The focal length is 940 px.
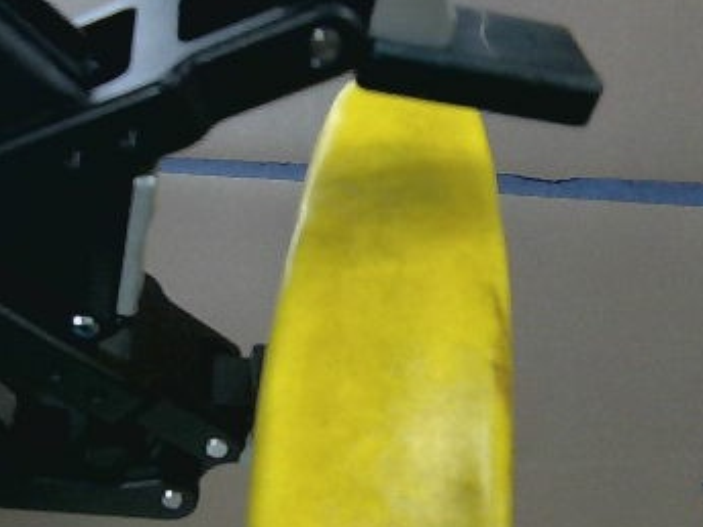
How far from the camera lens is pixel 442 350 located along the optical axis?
0.135 m

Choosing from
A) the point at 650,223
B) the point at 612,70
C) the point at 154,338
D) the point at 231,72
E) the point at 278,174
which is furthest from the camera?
the point at 278,174

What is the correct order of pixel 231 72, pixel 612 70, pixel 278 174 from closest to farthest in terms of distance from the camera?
pixel 231 72 → pixel 612 70 → pixel 278 174

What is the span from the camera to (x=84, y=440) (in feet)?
0.605

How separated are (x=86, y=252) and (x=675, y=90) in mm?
320

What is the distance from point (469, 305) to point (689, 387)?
253 mm

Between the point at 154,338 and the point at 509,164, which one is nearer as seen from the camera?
the point at 154,338

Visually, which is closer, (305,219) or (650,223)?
(305,219)

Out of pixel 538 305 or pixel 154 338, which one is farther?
pixel 538 305

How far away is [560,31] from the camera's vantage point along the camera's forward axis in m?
0.156

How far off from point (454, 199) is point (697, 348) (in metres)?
0.248

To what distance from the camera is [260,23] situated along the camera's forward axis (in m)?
0.139

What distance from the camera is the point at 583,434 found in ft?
1.239

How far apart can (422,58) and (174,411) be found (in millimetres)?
80

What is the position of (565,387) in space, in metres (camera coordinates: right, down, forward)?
(0.086, 0.050, 0.389)

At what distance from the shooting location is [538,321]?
15.91 inches

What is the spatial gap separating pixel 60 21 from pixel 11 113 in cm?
1.7

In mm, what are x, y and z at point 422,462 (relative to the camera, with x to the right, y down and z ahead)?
(9, 26, 126)

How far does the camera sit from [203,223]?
20.71 inches

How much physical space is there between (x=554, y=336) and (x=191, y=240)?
0.722ft

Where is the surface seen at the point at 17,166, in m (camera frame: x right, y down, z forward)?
(-0.051, -0.015, 0.141)

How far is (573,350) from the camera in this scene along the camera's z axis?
39.2cm

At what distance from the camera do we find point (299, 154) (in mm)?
508
